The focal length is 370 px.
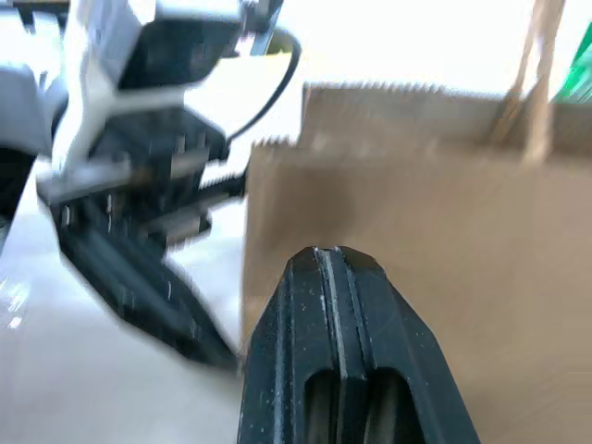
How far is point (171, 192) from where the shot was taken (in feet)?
0.491

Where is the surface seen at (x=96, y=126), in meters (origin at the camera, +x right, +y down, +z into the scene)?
(-0.068, -0.034, 0.126)

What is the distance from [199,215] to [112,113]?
2.33 inches

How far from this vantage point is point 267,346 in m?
0.061

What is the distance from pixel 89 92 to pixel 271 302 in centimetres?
9.9

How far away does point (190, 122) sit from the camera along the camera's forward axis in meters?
0.148

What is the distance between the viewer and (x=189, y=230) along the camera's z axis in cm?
16.9

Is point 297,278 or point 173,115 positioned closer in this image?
point 297,278

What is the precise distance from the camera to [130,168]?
130mm

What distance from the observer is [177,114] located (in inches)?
5.70

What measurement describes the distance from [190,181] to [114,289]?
0.198 feet

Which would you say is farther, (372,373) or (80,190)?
(80,190)

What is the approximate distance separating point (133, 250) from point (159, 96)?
58 mm

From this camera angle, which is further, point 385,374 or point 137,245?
point 137,245

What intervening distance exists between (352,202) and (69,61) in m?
0.103

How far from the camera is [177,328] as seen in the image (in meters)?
0.108

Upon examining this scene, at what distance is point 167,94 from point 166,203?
0.140 feet

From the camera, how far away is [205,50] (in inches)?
5.10

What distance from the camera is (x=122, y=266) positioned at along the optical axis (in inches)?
4.48

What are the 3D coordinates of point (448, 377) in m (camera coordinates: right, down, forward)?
(0.025, 0.025, 0.057)

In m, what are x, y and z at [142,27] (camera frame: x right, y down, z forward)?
(-0.044, -0.057, 0.106)
